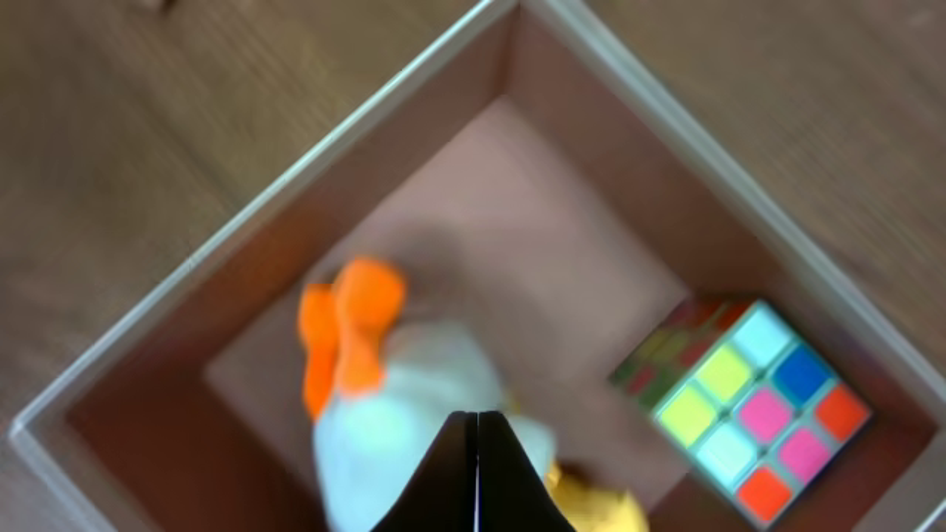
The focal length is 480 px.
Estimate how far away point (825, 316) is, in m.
0.154
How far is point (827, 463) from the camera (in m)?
0.166
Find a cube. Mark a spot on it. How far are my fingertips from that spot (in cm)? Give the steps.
Where the fingertips would meet: pixel (467, 440), depth ~ 9.5 cm
Cube: pixel (747, 399), depth ~ 16.7 cm
Ahead = object depth - fingertip depth = 16.7 - 9.5 = 7.2 cm
Right of the fingertips ~ 9.8 cm
Down from the fingertips ~ 1.3 cm
Straight-line distance = sqrt(ahead**2 + right**2 + down**2) = sqrt(7.2**2 + 9.8**2 + 1.3**2) = 12.2 cm
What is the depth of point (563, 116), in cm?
19.0
